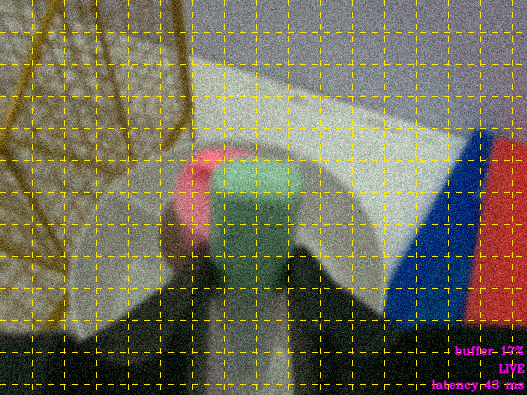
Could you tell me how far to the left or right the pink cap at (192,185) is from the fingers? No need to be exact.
2 centimetres to the left.
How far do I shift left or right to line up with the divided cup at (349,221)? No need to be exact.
5 centimetres to the right.
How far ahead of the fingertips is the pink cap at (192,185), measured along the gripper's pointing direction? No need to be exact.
3 centimetres.
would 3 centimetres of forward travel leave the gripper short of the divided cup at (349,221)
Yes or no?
Yes.
